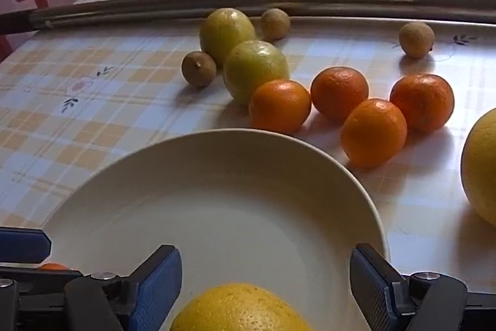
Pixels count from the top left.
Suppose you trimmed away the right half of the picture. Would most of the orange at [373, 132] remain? no
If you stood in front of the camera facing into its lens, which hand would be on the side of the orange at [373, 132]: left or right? left
